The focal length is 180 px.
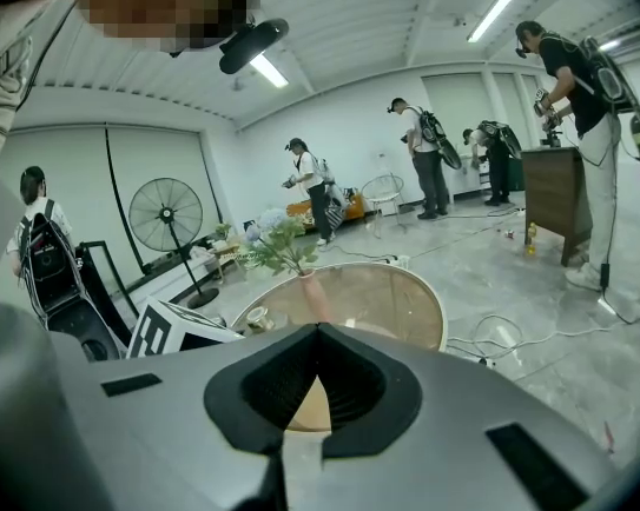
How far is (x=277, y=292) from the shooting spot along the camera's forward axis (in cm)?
68.0

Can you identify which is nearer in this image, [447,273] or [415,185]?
[447,273]

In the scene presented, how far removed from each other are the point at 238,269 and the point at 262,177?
2.17 m

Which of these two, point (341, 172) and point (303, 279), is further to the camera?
point (341, 172)

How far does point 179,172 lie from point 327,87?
2999 millimetres

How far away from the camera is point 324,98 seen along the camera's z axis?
105.96 inches

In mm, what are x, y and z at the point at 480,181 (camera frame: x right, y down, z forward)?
(2824, -1216, 2335)

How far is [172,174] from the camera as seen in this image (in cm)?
208.1

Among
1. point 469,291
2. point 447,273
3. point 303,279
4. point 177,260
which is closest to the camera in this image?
point 303,279

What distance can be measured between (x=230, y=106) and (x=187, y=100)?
33.75 inches

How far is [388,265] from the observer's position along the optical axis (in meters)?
0.61

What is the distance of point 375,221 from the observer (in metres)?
2.73

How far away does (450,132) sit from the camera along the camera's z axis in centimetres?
251.1

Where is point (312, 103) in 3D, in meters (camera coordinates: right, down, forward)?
(-0.133, -2.977, 2.765)

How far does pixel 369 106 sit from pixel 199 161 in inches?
130.62

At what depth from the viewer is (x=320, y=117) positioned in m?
2.87

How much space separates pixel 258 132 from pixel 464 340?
14.446 ft

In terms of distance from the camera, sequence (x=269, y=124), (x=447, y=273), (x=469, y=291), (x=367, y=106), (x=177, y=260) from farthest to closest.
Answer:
(x=269, y=124)
(x=367, y=106)
(x=177, y=260)
(x=447, y=273)
(x=469, y=291)

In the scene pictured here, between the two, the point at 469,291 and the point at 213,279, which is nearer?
the point at 469,291

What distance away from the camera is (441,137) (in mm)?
1681

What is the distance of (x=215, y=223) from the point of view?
2.91 metres

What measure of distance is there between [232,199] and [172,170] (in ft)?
3.90

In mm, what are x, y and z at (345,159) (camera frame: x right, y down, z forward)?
(507, -1841, 3112)
